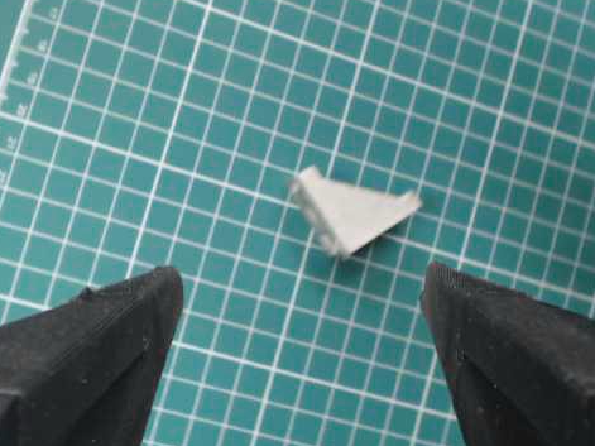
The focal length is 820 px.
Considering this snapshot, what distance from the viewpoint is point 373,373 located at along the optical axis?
263 mm

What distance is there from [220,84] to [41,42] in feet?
0.178

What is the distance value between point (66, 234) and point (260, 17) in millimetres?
90

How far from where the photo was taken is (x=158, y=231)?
248mm

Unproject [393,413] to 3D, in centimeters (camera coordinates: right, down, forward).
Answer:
(3.1, 6.2, 26.4)

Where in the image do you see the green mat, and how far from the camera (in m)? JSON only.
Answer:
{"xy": [207, 96], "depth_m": 0.253}

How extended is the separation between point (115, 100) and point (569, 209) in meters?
0.154

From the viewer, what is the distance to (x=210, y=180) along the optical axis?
0.252 meters

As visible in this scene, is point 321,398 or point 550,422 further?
point 321,398

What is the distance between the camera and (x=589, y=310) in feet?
0.919

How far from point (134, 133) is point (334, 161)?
63mm

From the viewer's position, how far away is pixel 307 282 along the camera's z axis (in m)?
0.258

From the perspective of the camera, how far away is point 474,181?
27.3 centimetres

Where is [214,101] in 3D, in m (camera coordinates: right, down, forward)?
(-0.026, -0.037, 0.254)

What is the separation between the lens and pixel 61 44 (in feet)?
0.805

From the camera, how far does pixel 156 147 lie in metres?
0.249

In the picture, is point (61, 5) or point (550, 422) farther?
point (61, 5)
